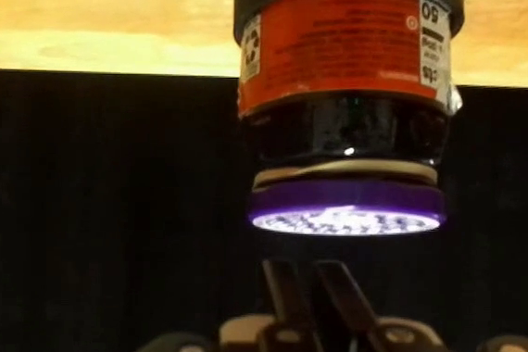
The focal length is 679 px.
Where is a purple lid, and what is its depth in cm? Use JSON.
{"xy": [346, 202], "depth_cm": 20.0}
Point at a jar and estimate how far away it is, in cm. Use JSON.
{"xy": [342, 42], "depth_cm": 20.4}
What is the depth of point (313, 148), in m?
0.20
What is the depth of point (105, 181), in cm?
71.8
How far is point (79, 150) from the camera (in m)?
0.72
